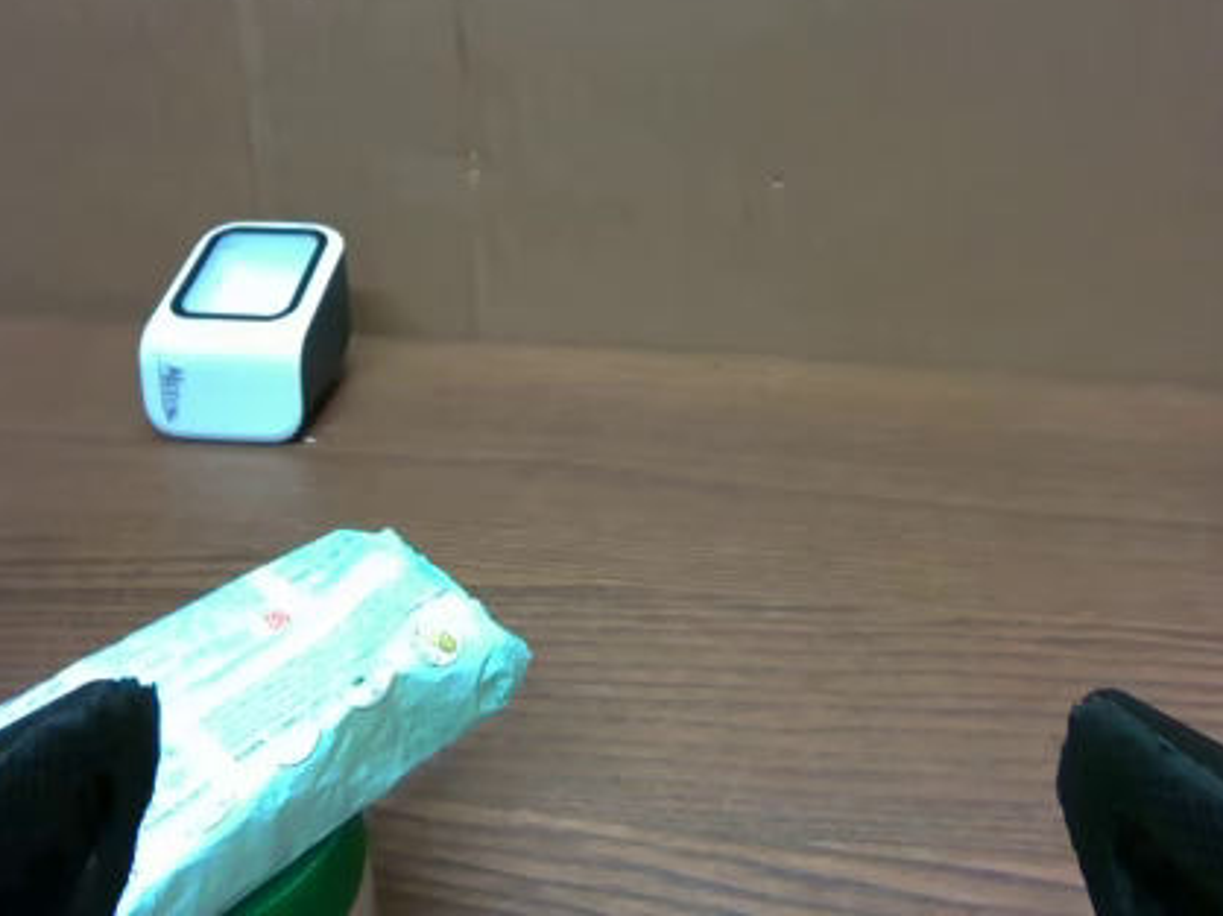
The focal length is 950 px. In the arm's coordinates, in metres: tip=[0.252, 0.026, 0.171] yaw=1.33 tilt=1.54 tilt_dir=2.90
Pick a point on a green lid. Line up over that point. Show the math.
Green lid: pixel (317, 870)
Going straight down, the gripper lands: below the picture
Offset right in the picture ≈ -0.060 m
Offset up in the picture ≈ 0.060 m
Picture right, in the arm's axes = (cos(yaw), sin(yaw)) = (cos(1.33), sin(1.33)) = (0.238, 0.971)
Picture up, in the arm's axes = (-sin(yaw), cos(yaw)) = (-0.971, 0.238)
Move = offset right × picture right + offset up × picture up = -0.060 × (0.238, 0.971) + 0.060 × (-0.971, 0.238) = (-0.073, -0.044) m
New position = tip + move = (0.252, 0.026) + (-0.073, -0.044) = (0.179, -0.018) m
Length of the move = √((-0.073)² + (-0.044)²) = 0.085 m
Lined up before the move (within 0.02 m)? 0.085 ≥ 0.02, so no
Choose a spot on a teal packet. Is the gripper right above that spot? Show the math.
Teal packet: pixel (337, 662)
Going straight down, the gripper lands: below the picture
Offset right in the picture ≈ -0.059 m
Offset up in the picture ≈ 0.089 m
Picture right, in the arm's axes = (cos(yaw), sin(yaw)) = (cos(1.33), sin(1.33)) = (0.238, 0.971)
Picture up, in the arm's axes = (-sin(yaw), cos(yaw)) = (-0.971, 0.238)
Move = offset right × picture right + offset up × picture up = -0.059 × (0.238, 0.971) + 0.089 × (-0.971, 0.238) = (-0.100, -0.036) m
New position = tip + move = (0.252, 0.026) + (-0.100, -0.036) = (0.152, -0.010) m
Length of the move = √((-0.100)² + (-0.036)²) = 0.106 m
Lined up (within 0.02 m)? 0.106 ≥ 0.02, so no
